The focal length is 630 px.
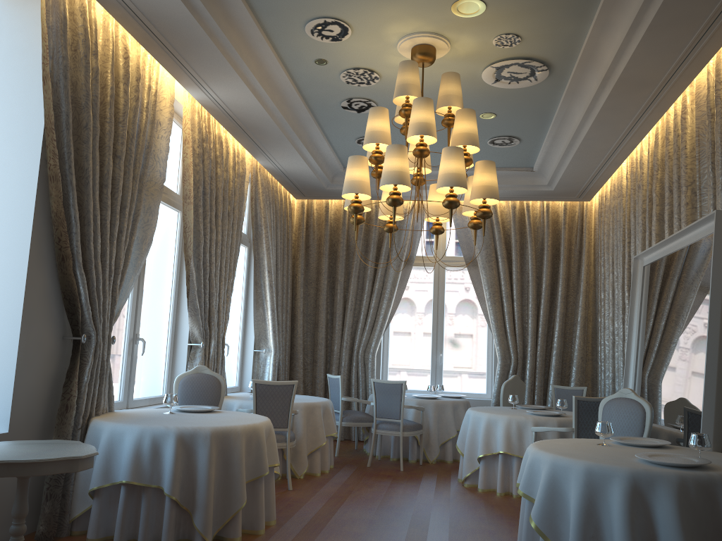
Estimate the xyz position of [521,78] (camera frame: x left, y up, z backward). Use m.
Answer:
(-1.65, 1.97, -6.43)

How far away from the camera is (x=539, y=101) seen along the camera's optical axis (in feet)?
23.0

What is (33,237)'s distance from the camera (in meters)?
4.55

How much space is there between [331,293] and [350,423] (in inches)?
110

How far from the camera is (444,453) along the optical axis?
28.2 ft

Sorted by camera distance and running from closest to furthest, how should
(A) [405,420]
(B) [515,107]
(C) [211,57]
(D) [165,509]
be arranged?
(D) [165,509] < (C) [211,57] < (B) [515,107] < (A) [405,420]

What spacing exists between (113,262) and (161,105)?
1978 millimetres

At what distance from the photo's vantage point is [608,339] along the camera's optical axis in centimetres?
897

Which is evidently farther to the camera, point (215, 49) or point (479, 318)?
point (479, 318)

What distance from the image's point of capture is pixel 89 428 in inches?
187

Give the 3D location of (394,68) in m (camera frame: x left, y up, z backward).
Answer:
(-0.34, 2.06, -6.38)

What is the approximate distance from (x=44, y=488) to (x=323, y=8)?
4.38 m

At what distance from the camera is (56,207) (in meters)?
4.66

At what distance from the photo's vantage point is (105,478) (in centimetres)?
448

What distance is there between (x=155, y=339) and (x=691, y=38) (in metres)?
6.14

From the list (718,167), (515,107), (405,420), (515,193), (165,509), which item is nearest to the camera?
(165,509)

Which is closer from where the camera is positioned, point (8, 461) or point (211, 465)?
point (8, 461)

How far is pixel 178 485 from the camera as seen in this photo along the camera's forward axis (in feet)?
14.6

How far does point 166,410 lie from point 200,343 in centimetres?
171

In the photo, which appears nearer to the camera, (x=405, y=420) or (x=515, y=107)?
(x=515, y=107)

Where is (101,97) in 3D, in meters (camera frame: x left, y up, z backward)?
(2.18, 1.45, -5.24)

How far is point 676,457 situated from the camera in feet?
12.9

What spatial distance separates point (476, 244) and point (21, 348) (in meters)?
7.41
